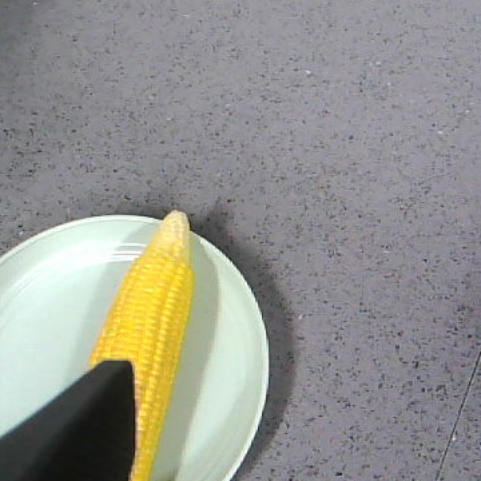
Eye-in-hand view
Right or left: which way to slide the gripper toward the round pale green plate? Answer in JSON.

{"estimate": "left"}

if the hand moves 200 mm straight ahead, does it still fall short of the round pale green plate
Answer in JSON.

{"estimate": true}

